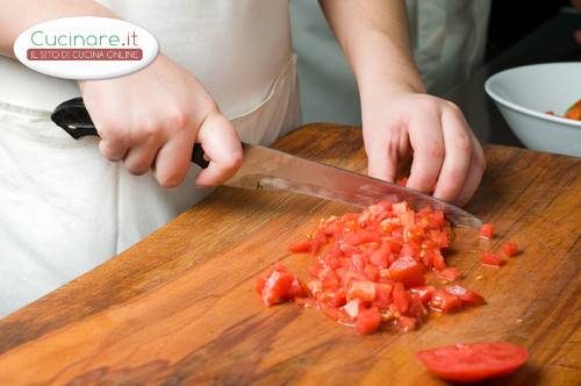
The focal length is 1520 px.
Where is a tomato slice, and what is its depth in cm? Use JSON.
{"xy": [473, 361], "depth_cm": 91.3}
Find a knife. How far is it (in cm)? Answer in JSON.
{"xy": [288, 171], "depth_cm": 110.5}
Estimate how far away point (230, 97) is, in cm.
116.1
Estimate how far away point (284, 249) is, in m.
1.07
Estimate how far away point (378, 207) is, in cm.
107.9
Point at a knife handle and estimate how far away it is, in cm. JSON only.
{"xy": [86, 126], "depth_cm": 105.0}
